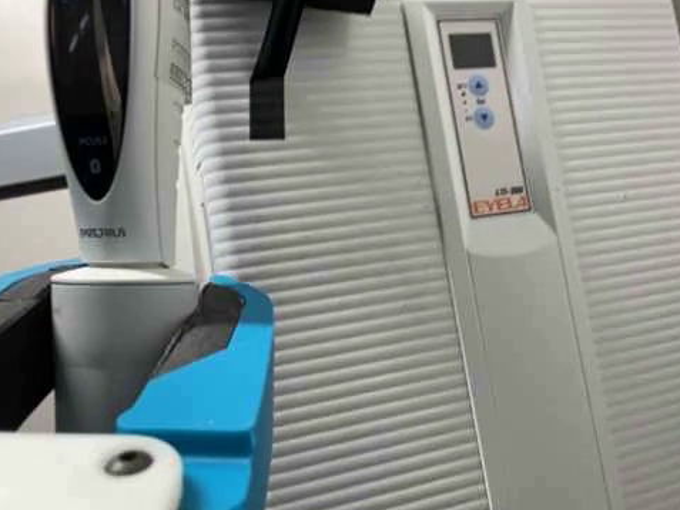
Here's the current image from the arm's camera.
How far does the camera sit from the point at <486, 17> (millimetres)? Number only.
375
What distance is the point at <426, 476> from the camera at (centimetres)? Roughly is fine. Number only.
33
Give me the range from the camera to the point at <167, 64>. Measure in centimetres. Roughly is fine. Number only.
12
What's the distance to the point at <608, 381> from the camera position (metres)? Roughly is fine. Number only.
0.37
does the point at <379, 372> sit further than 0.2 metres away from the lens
yes
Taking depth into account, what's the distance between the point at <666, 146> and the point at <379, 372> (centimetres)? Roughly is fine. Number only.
24
